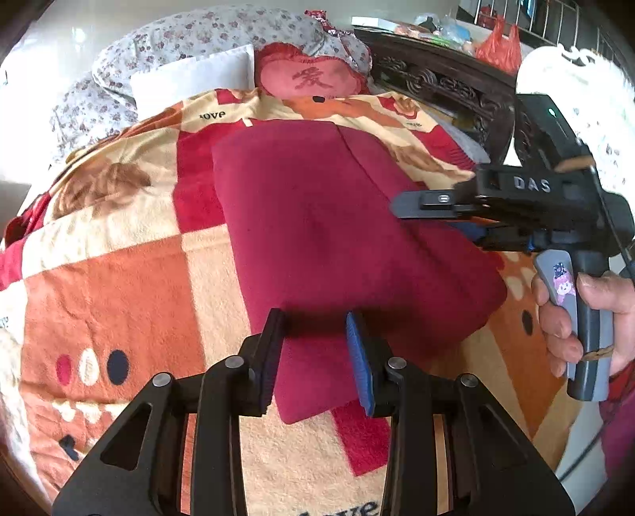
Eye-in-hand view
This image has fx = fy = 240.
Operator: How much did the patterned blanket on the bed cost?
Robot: The photo doesn't show its price, so I can't tell.
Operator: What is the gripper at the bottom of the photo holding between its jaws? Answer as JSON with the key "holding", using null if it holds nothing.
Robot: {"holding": null}
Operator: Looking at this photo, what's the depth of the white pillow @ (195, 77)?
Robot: About 50.2 centimetres
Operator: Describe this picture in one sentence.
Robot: A folded dark red cloth lies on a bed with a colourful patterned blanket and pillows, while black gripper jaws point toward it and a hand holds another black gripper device at the right.
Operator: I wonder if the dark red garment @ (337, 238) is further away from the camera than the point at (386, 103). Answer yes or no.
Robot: No
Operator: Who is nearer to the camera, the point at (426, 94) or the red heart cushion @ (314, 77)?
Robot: The red heart cushion @ (314, 77)
